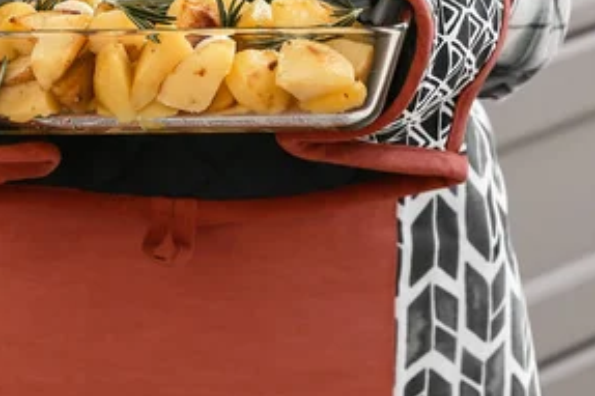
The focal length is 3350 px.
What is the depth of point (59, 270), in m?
2.009
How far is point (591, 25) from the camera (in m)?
3.211
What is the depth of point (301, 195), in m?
1.941
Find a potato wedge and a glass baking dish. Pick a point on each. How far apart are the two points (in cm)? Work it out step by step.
Potato wedge: at (158, 65), depth ≈ 175.8 cm
Glass baking dish: at (156, 73), depth ≈ 175.9 cm
Difference across the image ≈ 0.5 cm
Depth difference = 175.9 - 175.8 = 0.1 cm
Total distance = √(difference across the image² + depth difference²) = √(0.5² + 0.1²) = 0.5 cm
